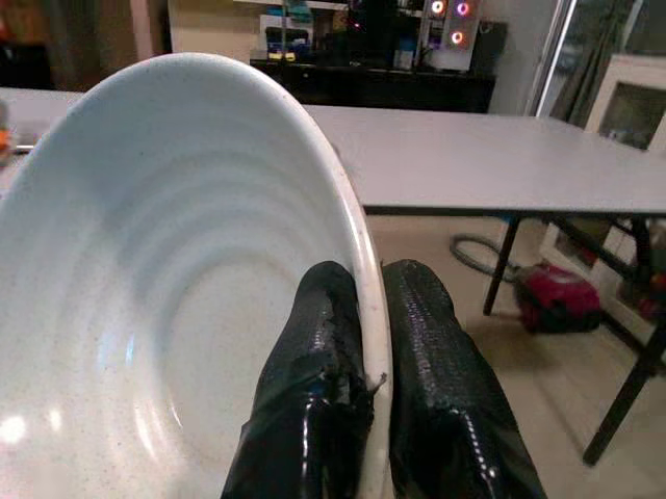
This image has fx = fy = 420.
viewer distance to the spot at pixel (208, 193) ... 5.1 in
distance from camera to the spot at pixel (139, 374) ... 5.5 in
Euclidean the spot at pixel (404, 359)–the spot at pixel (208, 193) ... 3.5 in
